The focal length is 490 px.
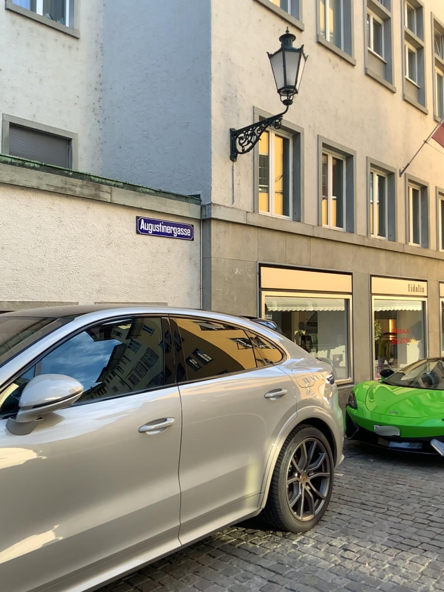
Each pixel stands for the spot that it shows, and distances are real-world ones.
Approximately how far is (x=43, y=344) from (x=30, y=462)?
0.55 metres

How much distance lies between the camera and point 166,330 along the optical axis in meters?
3.00

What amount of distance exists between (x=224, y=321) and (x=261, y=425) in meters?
0.74

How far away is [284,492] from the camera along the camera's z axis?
11.1 ft

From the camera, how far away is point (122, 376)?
3.05 meters

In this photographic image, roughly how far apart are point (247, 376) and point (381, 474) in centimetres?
234

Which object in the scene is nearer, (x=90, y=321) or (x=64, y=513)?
(x=64, y=513)

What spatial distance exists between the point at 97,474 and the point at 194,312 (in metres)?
1.20

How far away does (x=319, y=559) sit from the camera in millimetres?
3031

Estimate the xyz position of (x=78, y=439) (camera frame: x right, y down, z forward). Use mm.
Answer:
(-658, 692, 2271)

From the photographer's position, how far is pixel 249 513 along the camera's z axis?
3.23 metres

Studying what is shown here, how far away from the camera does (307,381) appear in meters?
3.66

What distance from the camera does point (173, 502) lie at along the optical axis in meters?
2.67

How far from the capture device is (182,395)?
2.79 m

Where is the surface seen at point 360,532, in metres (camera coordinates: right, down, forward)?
(0.97, 1.69, 3.43)

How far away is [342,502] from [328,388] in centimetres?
94

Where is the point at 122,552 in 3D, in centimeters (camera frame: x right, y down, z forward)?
(-49, 131, 244)

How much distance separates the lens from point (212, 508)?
116 inches

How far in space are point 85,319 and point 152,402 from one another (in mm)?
579
